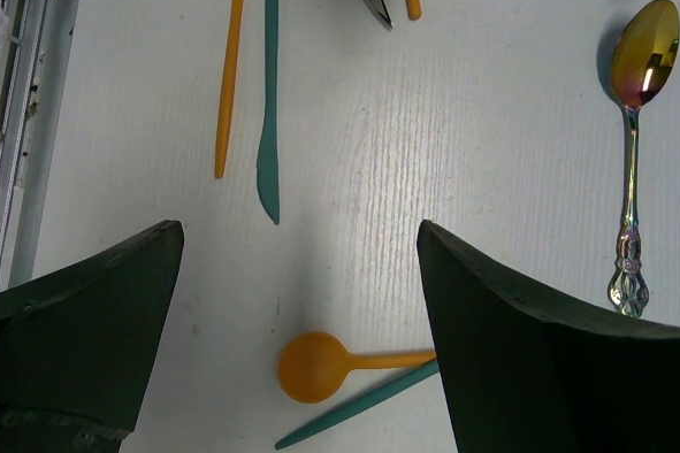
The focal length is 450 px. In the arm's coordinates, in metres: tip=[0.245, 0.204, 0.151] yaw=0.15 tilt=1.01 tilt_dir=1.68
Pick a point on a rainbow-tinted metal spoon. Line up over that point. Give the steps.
Rainbow-tinted metal spoon: at (646, 51)
Spot straight below the gripper: (294, 235)
Gap right in the image ~ 0.220 m
Gap up in the image ~ 0.116 m
Image right, in the arm's axes = (cos(yaw), sin(yaw)) = (cos(0.15), sin(0.15)) = (0.989, 0.149)
Image up, in the arm's axes = (-sin(yaw), cos(yaw)) = (-0.149, 0.989)
Move = gap right * image right + gap up * image up = 0.220 * (0.989, 0.149) + 0.116 * (-0.149, 0.989) = (0.200, 0.148) m
New position = tip + move = (0.245, 0.204) + (0.200, 0.148) = (0.445, 0.352) m
Distance to move = sqrt(0.200**2 + 0.148**2) = 0.249 m
Lined up before the move (within 0.02 m)? 0.249 >= 0.02, so no
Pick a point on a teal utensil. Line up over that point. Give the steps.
Teal utensil: at (267, 160)
Spot straight below the gripper: (294, 235)
Gap right in the image ~ -0.018 m
Gap up in the image ~ 0.047 m
Image right, in the arm's axes = (cos(yaw), sin(yaw)) = (cos(0.15), sin(0.15)) = (0.989, 0.149)
Image up, in the arm's axes = (-sin(yaw), cos(yaw)) = (-0.149, 0.989)
Move = gap right * image right + gap up * image up = -0.018 * (0.989, 0.149) + 0.047 * (-0.149, 0.989) = (-0.025, 0.044) m
New position = tip + move = (0.245, 0.204) + (-0.025, 0.044) = (0.220, 0.248) m
Distance to move = sqrt((-0.025)**2 + 0.044**2) = 0.051 m
Lined up before the move (within 0.02 m)? 0.051 >= 0.02, so no
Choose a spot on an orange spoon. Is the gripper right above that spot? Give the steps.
Orange spoon: at (315, 363)
Spot straight below the gripper: (294, 235)
Gap right in the image ~ 0.014 m
Gap up in the image ~ -0.077 m
Image right, in the arm's axes = (cos(yaw), sin(yaw)) = (cos(0.15), sin(0.15)) = (0.989, 0.149)
Image up, in the arm's axes = (-sin(yaw), cos(yaw)) = (-0.149, 0.989)
Move = gap right * image right + gap up * image up = 0.014 * (0.989, 0.149) + (-0.077) * (-0.149, 0.989) = (0.025, -0.074) m
New position = tip + move = (0.245, 0.204) + (0.025, -0.074) = (0.270, 0.130) m
Distance to move = sqrt(0.025**2 + (-0.074)**2) = 0.078 m
Lined up (within 0.02 m)? 0.078 >= 0.02, so no
